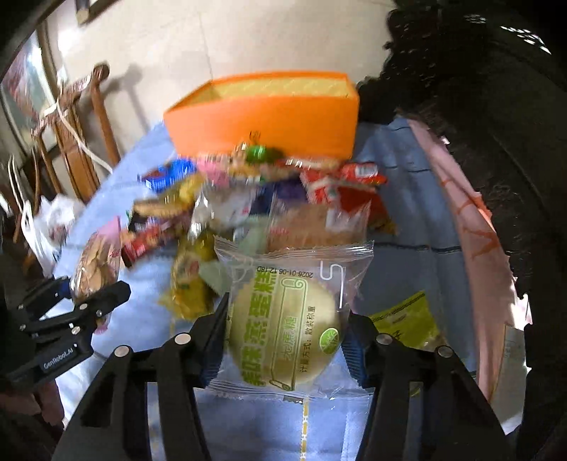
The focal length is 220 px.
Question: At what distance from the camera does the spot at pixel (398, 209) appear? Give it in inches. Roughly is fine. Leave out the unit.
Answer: 12

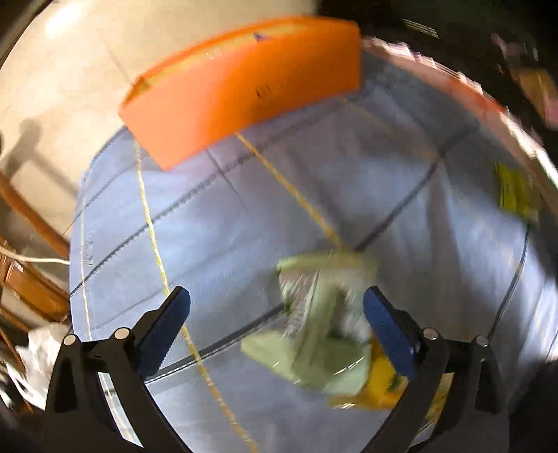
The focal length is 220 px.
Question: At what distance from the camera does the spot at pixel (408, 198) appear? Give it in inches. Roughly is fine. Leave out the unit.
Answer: 7

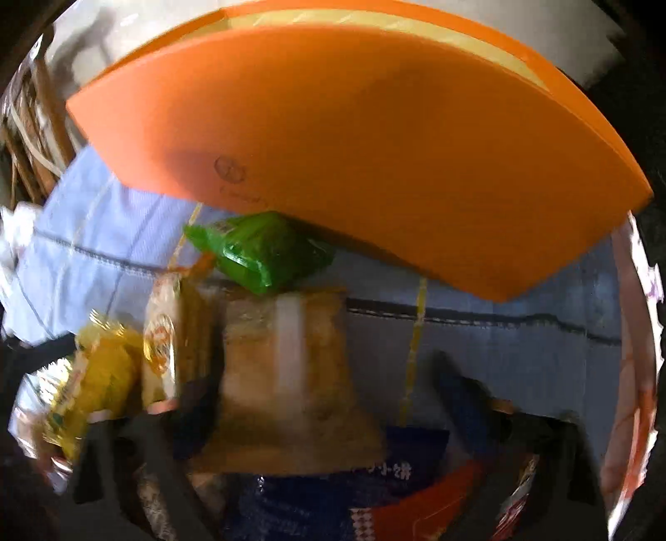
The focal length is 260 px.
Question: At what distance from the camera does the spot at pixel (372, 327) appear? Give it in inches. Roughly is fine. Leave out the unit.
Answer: 5

